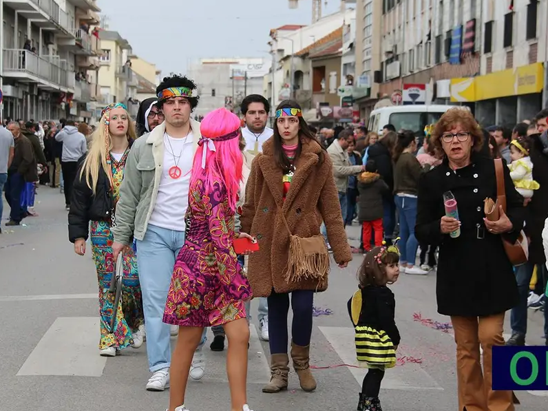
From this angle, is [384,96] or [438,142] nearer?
[438,142]

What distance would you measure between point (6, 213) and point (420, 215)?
60.0ft

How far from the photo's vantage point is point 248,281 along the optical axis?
6.78 m

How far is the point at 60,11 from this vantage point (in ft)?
201

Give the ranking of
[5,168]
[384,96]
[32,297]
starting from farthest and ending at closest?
[384,96], [5,168], [32,297]

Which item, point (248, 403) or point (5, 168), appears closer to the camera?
point (248, 403)

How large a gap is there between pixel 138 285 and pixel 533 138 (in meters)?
3.37

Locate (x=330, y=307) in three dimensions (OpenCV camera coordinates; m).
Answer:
(0.59, 1.07, 11.28)

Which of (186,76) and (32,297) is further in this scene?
(32,297)

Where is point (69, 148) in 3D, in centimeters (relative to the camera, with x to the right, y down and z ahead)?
(-421, -118, 2245)

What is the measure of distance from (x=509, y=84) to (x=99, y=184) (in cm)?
2659

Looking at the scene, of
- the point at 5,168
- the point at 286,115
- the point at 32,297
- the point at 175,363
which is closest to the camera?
the point at 175,363

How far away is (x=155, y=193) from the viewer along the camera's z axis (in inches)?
266

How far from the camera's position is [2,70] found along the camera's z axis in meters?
49.4

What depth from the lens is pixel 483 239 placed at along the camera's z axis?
634 cm

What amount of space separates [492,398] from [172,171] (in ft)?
7.84

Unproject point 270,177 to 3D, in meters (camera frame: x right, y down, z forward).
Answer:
(-0.03, -0.19, 7.25)

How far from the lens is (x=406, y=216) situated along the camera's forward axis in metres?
14.3

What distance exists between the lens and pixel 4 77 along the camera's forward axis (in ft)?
165

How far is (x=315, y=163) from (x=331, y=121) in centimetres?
6120

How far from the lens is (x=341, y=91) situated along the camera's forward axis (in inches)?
2736

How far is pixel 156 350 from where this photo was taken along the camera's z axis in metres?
7.21

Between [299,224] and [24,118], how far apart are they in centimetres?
5037
